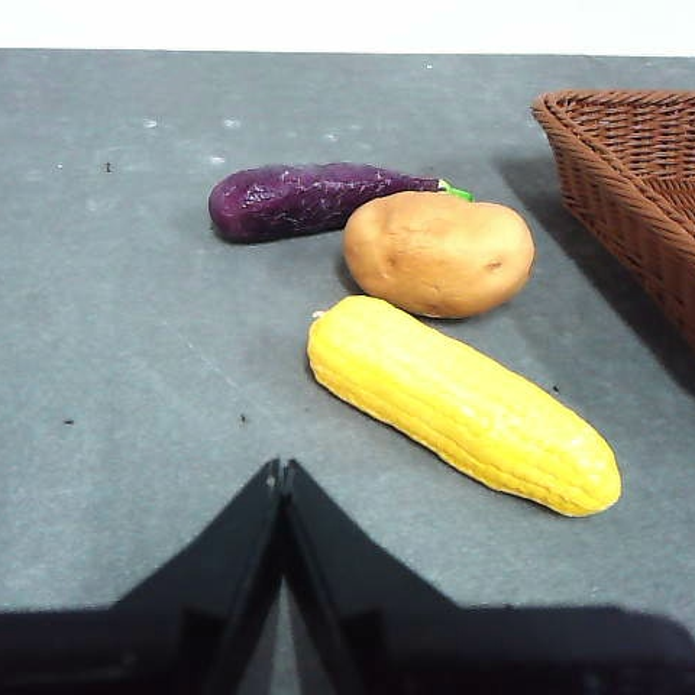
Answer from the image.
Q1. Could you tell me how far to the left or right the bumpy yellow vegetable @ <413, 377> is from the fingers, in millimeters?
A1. 51 mm to the right

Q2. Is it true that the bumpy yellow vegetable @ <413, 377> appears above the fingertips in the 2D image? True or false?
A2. true

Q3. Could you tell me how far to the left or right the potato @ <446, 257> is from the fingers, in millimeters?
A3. 77 mm to the right

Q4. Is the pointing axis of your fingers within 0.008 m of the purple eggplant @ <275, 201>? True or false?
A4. false

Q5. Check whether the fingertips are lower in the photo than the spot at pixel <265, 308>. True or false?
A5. true

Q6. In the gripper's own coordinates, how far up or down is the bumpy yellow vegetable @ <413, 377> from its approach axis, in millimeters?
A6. 27 mm down

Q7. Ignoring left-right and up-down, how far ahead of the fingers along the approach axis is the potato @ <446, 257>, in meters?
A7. approx. 0.188 m

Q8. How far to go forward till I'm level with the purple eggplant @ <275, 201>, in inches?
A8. approx. 10.4 in

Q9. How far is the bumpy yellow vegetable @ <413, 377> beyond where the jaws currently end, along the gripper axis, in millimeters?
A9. approx. 119 mm

